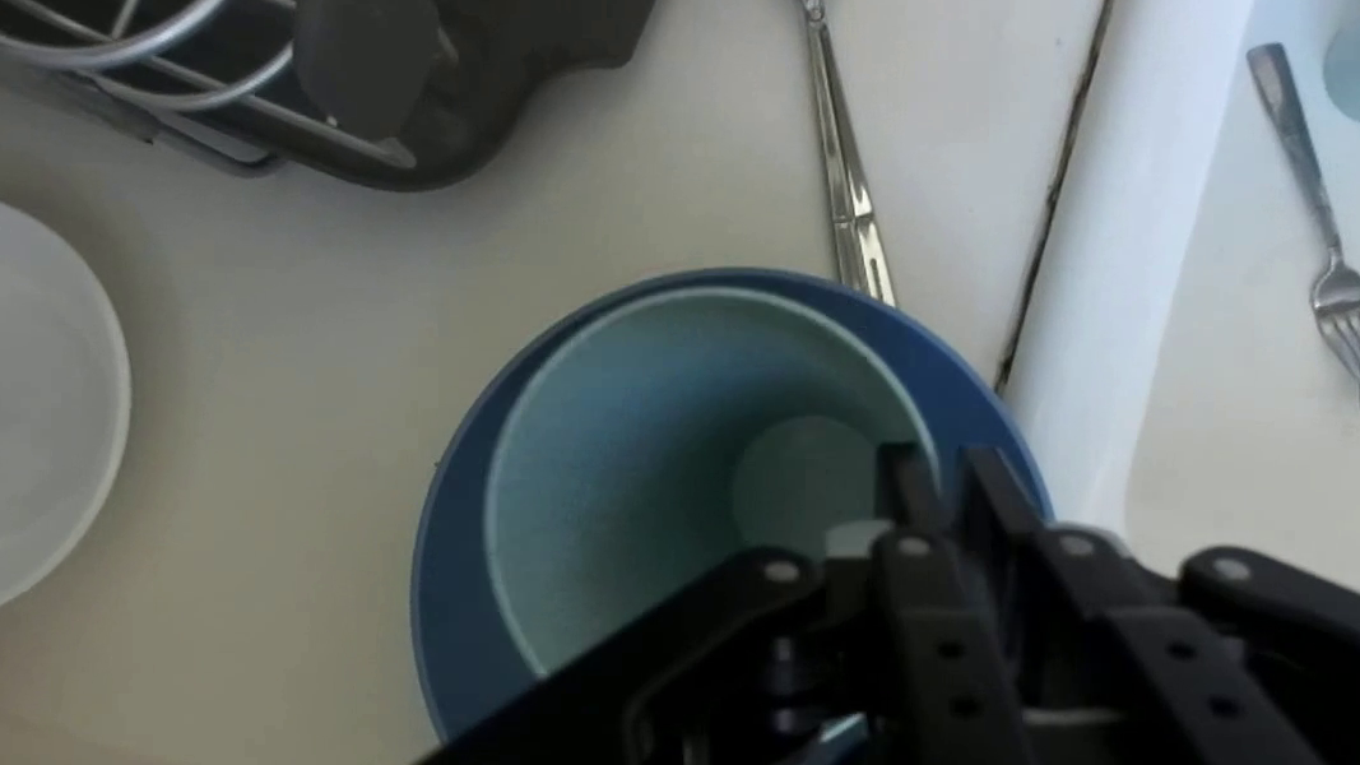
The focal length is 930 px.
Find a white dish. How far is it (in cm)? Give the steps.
Pixel: (26, 411)
Opposite edges: (40, 222), (40, 582)
Apparent size = 582 − 222 = 360 px
Actual size ≈ 11.4 cm
Depth = focal length × actual size ÷ apparent size = 930 × 11.4 ÷ 360 = 29.4 cm
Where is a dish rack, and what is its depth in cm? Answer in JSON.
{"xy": [370, 54], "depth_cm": 20.9}
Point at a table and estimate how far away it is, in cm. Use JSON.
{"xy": [267, 321], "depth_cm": 32.0}
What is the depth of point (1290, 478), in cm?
46.9
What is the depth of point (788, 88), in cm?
31.7
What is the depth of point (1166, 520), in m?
0.46
